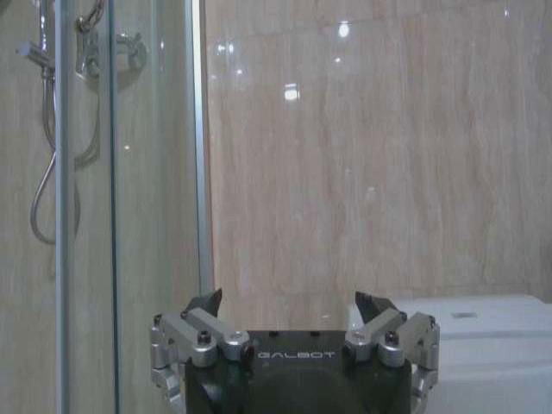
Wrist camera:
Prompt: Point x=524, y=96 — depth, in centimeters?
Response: ~74.8cm

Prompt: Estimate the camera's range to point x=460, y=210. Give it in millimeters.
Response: ~747mm

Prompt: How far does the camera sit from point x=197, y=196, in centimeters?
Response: ~80.8cm

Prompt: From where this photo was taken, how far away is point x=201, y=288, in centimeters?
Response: ~78.6cm

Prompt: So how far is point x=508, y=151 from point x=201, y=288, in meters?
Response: ~0.888m

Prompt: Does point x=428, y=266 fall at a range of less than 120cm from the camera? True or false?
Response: true

